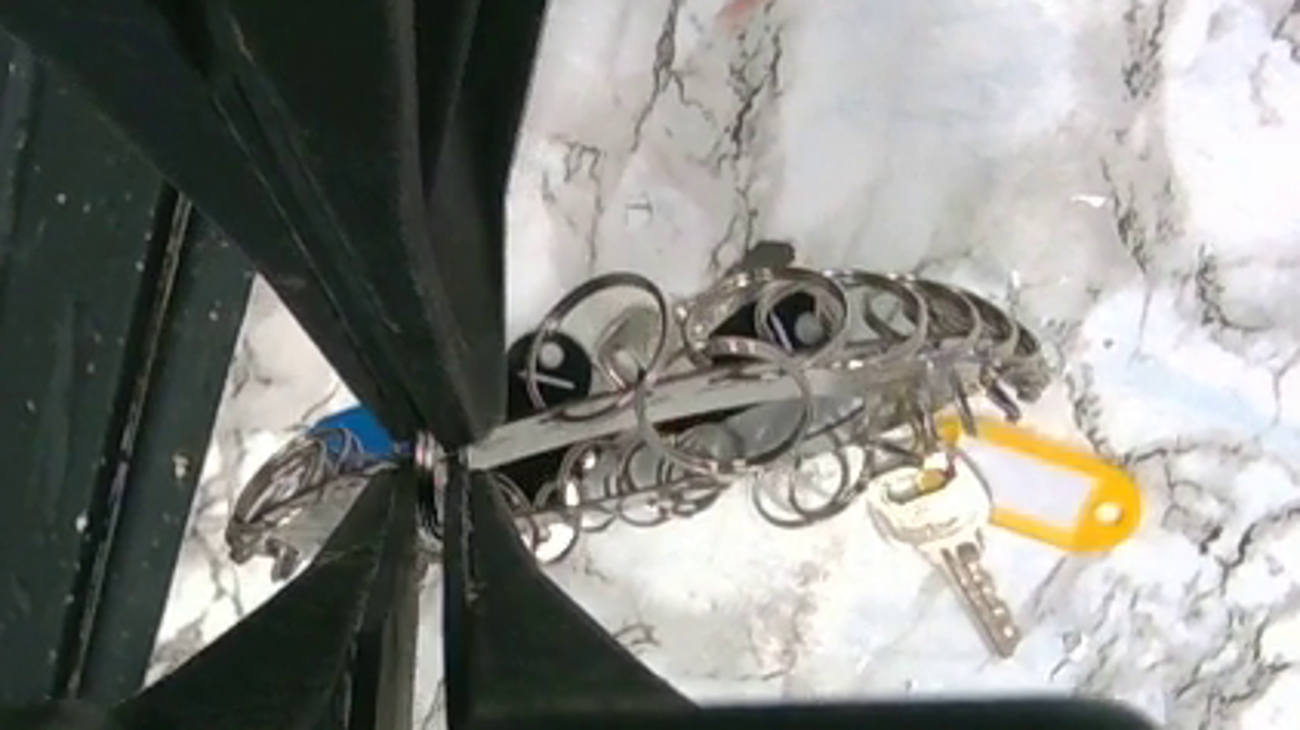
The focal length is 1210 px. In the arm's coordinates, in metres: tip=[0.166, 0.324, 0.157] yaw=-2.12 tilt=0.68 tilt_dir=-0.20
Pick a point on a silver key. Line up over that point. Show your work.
Silver key: at (938, 512)
Where the gripper would land: (433, 496)
Gap right in the image ~ 0.074 m
Gap up in the image ~ -0.052 m
Image right, in the arm's axes = (cos(yaw), sin(yaw)) = (cos(-2.12), sin(-2.12)) = (-0.522, -0.853)
Image up, in the arm's axes = (-sin(yaw), cos(yaw)) = (0.853, -0.522)
Move = gap right * image right + gap up * image up = 0.074 * (-0.522, -0.853) + (-0.052) * (0.853, -0.522) = (-0.083, -0.036) m
Goal = tip + move = (0.166, 0.324) + (-0.083, -0.036) = (0.083, 0.288) m
Length of the move = sqrt((-0.083)**2 + (-0.036)**2) = 0.090 m
Lined up already (within 0.02 m)? 0.090 >= 0.02, so no
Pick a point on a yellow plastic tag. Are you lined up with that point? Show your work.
Yellow plastic tag: at (1107, 515)
Where the gripper would land: (433, 496)
Gap right in the image ~ 0.110 m
Gap up in the image ~ -0.049 m
Image right, in the arm's axes = (cos(yaw), sin(yaw)) = (cos(-2.12), sin(-2.12)) = (-0.522, -0.853)
Image up, in the arm's axes = (-sin(yaw), cos(yaw)) = (0.853, -0.522)
Move = gap right * image right + gap up * image up = 0.110 * (-0.522, -0.853) + (-0.049) * (0.853, -0.522) = (-0.099, -0.068) m
Goal = tip + move = (0.166, 0.324) + (-0.099, -0.068) = (0.067, 0.256) m
Length of the move = sqrt((-0.099)**2 + (-0.068)**2) = 0.120 m
Lined up (within 0.02 m)? 0.120 >= 0.02, so no
